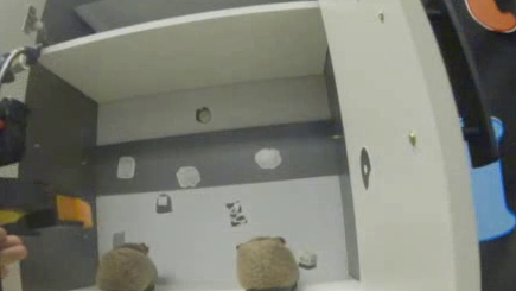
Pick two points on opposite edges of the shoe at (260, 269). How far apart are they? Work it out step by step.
Actual size ≈ 7.6 cm
Edges: (237, 271), (297, 268)
Size in the image = √((297 − 237)² + (271 − 268)²) = 60 px
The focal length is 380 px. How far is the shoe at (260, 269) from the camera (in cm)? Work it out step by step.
Depth = focal length × actual size ÷ size in the image = 380 × 7.6 ÷ 60 = 48.1 cm
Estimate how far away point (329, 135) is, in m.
0.73
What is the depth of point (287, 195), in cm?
71.9
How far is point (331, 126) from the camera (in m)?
0.73
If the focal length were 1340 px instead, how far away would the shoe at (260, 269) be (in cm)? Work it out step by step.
Depth = focal length × actual size ÷ size in the image = 1340 × 7.6 ÷ 60 = 169.7 cm
